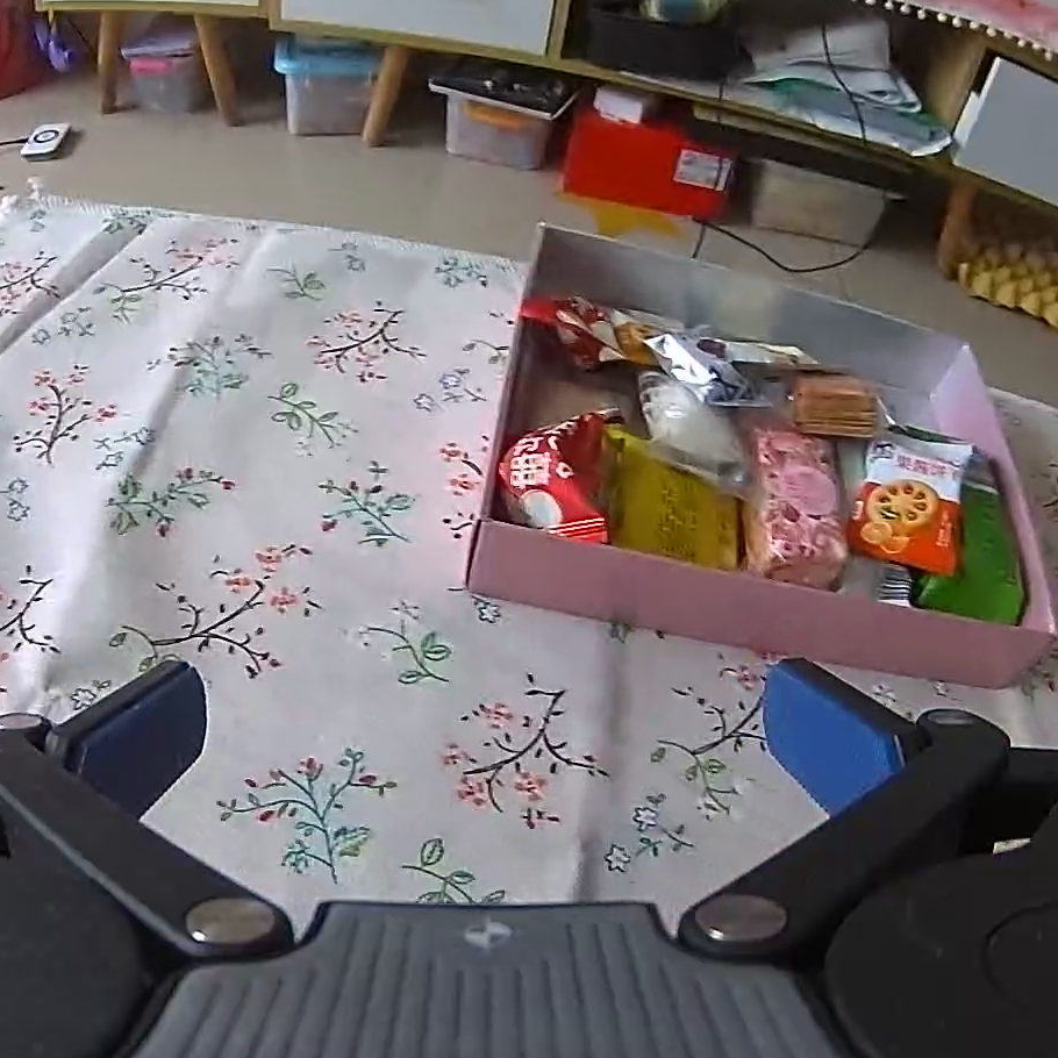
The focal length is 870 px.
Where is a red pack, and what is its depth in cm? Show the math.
Location: (551, 480)
Endpoints: (552, 535), (554, 425)
Size in the image = √((554 - 552)² + (535 - 425)²) = 110 px
Actual size ≈ 3.9 cm
Distance = focal length × actual size / size in the image = 870 × 3.9 / 110 = 30.8 cm
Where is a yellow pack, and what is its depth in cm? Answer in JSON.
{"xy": [671, 507], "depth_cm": 32.5}
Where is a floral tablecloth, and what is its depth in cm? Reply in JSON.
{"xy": [212, 490], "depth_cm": 33.6}
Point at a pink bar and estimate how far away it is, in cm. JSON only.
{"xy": [795, 507], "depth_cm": 32.2}
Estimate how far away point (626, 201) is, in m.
1.12
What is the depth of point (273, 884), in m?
0.24
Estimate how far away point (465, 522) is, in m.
0.34
